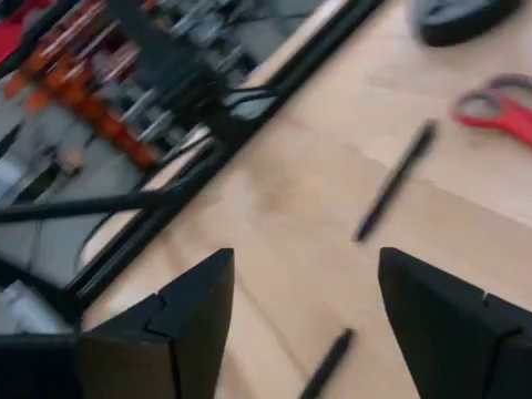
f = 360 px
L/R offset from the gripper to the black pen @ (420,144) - 5.2 in to the right.
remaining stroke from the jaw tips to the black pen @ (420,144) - 9.7 in.
